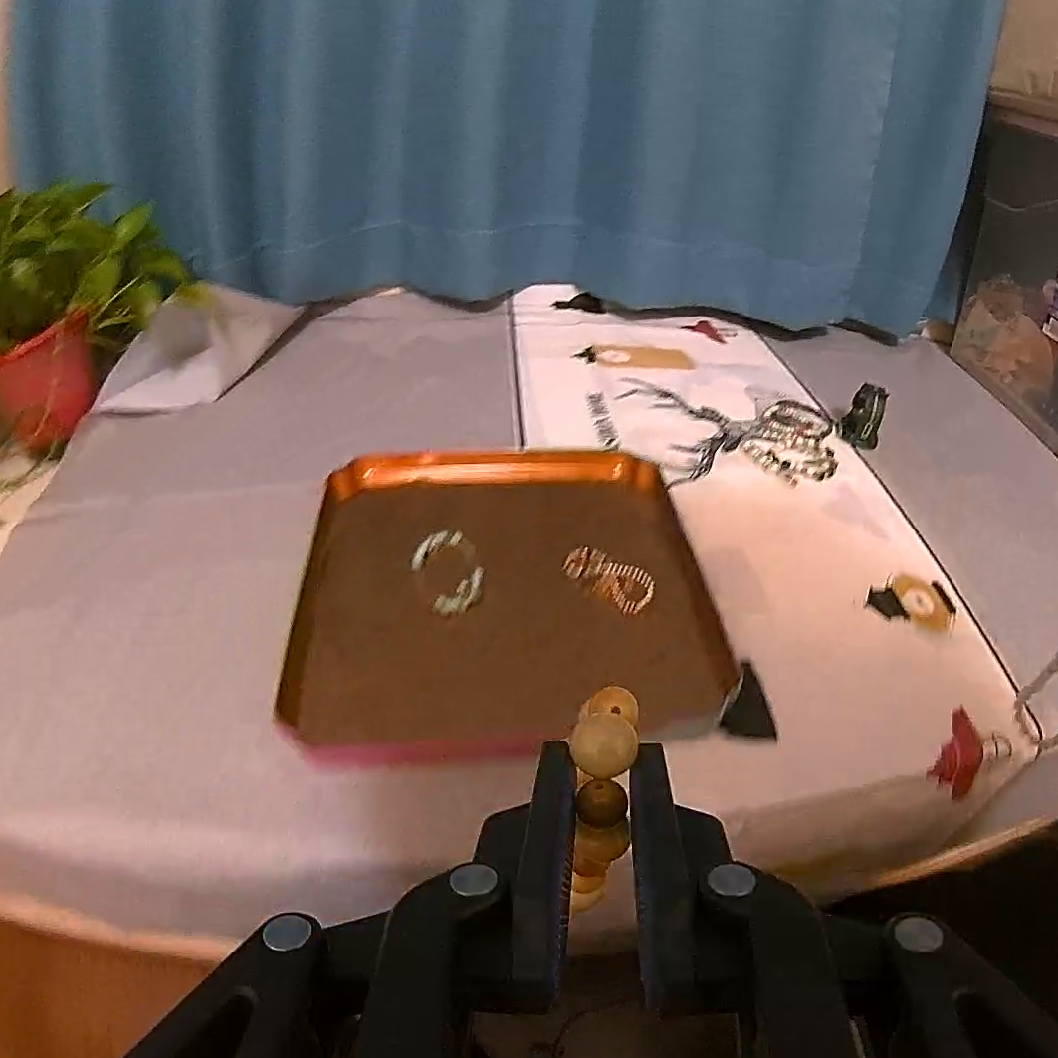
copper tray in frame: Yes
